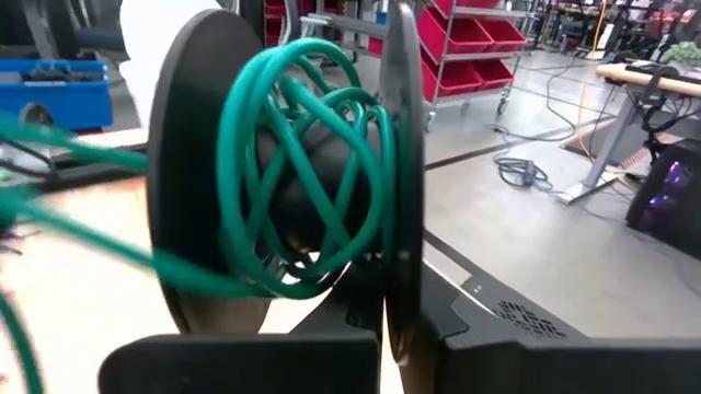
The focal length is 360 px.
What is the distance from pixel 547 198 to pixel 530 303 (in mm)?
1816

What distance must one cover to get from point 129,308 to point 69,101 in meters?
1.649

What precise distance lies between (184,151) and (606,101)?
4778mm

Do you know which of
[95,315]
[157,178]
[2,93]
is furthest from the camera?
[2,93]

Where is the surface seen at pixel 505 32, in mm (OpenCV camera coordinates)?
(1391, -1515, 3192)

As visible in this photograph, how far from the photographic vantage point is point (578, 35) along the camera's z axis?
16.934 ft

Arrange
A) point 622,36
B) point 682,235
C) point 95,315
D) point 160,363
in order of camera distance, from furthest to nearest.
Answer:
1. point 622,36
2. point 682,235
3. point 95,315
4. point 160,363

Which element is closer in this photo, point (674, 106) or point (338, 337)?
point (338, 337)

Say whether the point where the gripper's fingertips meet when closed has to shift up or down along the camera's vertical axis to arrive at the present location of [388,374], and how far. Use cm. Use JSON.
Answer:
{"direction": "down", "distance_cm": 12.2}

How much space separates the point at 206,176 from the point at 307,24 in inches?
142.42

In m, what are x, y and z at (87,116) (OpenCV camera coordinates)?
(-1.189, -0.369, 1.569)

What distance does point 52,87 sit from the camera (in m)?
1.443

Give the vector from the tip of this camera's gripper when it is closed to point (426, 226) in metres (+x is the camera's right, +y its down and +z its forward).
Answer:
(0.370, 0.121, 1.710)

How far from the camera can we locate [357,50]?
3548mm

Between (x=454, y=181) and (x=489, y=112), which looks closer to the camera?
(x=454, y=181)

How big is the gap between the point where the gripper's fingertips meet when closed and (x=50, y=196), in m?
0.507

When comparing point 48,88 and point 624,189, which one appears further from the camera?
point 624,189

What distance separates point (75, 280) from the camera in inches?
13.05

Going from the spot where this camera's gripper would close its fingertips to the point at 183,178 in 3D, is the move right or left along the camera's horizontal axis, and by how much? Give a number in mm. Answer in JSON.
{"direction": "left", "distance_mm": 49}

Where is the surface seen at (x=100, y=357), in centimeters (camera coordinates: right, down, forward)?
(-19.5, 12.2, 27.0)

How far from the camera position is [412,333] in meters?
0.072

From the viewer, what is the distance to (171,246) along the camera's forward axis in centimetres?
7.6

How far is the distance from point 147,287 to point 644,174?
3.188 meters

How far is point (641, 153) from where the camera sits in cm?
263.9

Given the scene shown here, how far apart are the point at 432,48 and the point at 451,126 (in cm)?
69.5

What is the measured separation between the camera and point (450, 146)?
275.2 centimetres

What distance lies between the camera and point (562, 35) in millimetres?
5291
